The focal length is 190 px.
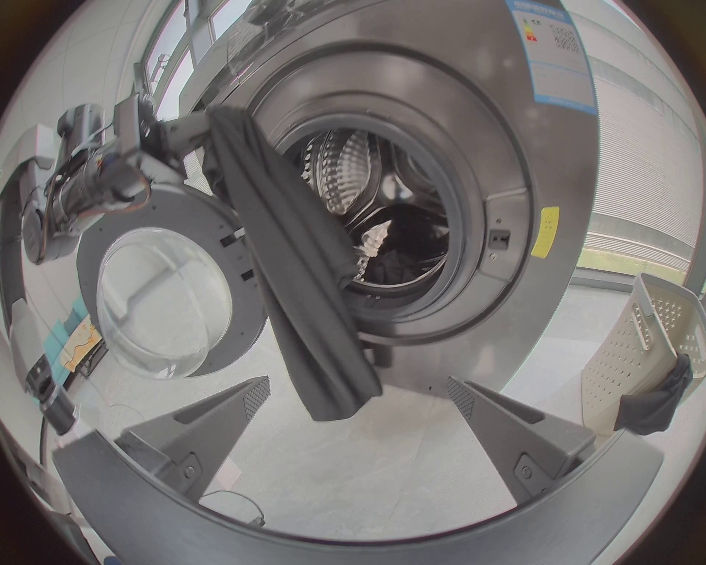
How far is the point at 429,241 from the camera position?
544 mm

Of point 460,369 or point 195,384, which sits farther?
point 195,384

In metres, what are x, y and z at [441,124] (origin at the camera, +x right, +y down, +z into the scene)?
(0.080, -0.145, 0.135)

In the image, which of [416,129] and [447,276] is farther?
[447,276]

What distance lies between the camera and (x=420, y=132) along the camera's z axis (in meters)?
0.148

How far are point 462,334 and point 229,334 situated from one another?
467mm

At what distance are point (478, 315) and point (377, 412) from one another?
41.1 centimetres

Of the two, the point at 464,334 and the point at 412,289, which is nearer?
the point at 464,334

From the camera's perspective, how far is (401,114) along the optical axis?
143 mm

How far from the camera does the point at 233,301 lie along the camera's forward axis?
0.355m

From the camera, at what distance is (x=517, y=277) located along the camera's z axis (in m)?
0.182

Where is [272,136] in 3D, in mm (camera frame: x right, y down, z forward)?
(-109, -197, 207)

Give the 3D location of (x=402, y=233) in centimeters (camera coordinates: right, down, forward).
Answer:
(14.9, -14.9, 56.8)

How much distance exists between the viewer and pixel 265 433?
1.532 feet

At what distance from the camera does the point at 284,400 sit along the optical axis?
55.5 cm

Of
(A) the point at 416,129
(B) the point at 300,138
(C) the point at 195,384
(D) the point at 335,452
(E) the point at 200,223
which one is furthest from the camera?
(C) the point at 195,384

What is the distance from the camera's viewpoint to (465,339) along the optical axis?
0.912 ft

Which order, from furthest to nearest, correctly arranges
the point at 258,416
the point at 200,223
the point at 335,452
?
the point at 258,416
the point at 335,452
the point at 200,223

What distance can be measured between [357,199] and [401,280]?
0.907ft

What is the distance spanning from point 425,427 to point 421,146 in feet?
1.910

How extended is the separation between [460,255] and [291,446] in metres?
0.632

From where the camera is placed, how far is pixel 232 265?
1.071ft

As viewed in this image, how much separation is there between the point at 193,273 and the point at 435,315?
40.9 cm
